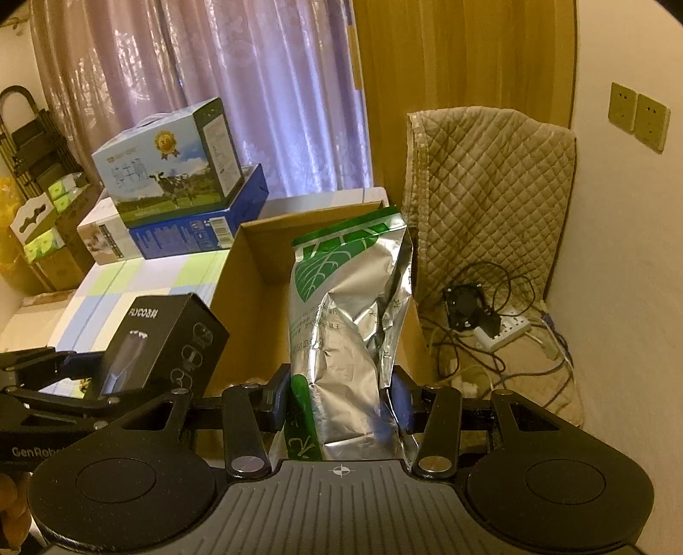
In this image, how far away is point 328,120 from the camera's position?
51.77 inches

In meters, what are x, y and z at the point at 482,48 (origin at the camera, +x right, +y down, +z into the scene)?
(0.289, -0.504, 0.461)

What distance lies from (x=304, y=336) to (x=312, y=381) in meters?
0.021

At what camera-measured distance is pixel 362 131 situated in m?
1.357

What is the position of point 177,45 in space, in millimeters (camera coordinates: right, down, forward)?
(-761, -1164, 1003)

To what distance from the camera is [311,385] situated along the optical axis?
0.381ft

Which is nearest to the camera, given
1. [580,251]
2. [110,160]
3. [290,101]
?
[110,160]

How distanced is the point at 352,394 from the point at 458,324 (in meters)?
0.737

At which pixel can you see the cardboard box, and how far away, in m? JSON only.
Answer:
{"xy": [256, 256], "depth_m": 0.481}

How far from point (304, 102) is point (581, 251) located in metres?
1.267

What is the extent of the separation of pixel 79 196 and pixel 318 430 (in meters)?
1.616

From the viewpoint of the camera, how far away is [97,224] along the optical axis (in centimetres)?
59.1

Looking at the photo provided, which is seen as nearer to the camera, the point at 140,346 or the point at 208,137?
the point at 140,346

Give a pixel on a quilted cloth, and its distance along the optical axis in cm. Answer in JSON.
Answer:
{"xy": [491, 179], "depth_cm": 61.9}

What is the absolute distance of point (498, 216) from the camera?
2.214 feet

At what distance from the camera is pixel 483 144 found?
0.573 metres

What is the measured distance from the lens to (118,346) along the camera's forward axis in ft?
0.584

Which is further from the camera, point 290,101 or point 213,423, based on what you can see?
point 290,101

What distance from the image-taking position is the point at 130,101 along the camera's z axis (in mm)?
1194
